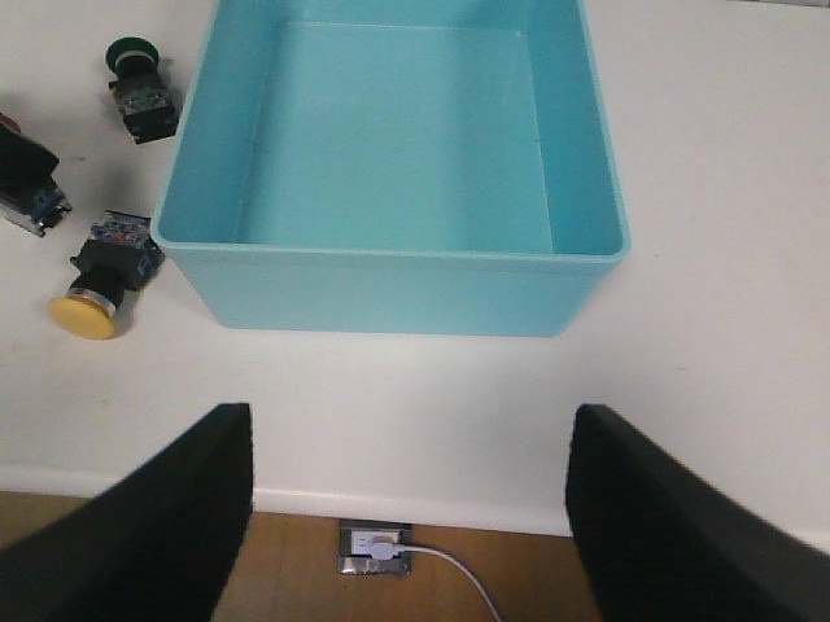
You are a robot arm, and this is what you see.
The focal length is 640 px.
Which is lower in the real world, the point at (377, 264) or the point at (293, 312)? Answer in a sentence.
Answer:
It's the point at (293, 312).
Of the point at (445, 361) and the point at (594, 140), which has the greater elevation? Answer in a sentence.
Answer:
It's the point at (594, 140).
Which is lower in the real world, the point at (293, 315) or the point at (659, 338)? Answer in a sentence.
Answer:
The point at (659, 338) is lower.
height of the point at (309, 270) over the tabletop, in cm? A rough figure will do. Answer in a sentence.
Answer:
Its height is 8 centimetres.
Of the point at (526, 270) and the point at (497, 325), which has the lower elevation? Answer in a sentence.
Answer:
The point at (497, 325) is lower.
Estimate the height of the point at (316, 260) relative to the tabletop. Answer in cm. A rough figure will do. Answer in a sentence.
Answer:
Its height is 9 centimetres.
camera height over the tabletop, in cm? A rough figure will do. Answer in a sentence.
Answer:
It's 36 centimetres up.
